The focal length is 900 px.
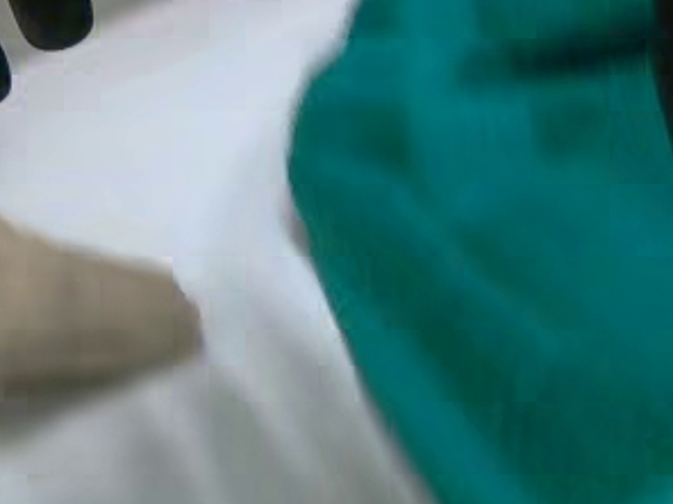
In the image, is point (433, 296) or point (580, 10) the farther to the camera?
point (580, 10)

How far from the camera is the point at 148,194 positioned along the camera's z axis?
38.6 cm

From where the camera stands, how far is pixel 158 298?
26.6 centimetres

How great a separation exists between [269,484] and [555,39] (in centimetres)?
19.8

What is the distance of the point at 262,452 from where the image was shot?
233 millimetres

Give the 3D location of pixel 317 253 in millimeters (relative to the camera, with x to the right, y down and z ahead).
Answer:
(-7, 1, 296)

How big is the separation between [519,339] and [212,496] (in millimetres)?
89

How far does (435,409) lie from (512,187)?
8.0 centimetres

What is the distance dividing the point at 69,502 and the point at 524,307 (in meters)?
0.133

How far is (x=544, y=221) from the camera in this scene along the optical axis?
0.862 ft

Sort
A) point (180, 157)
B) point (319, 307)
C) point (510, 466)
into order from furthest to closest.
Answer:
point (180, 157) > point (319, 307) > point (510, 466)

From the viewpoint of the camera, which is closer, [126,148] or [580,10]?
[580,10]

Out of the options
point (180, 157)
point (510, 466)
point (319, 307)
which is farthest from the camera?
point (180, 157)

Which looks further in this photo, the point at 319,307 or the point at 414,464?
the point at 319,307

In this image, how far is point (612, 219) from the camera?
0.261m

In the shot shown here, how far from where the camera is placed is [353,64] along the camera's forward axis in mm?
372

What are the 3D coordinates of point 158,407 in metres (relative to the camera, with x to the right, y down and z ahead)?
(-0.052, 0.045, 0.255)

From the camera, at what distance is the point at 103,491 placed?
0.236 m

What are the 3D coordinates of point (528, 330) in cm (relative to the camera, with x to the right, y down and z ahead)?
(5.0, 2.1, 23.3)

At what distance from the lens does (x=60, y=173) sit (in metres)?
0.440

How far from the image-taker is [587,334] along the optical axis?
0.229 metres

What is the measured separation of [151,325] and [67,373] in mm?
27

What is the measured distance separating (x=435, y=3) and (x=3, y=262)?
23.9 cm
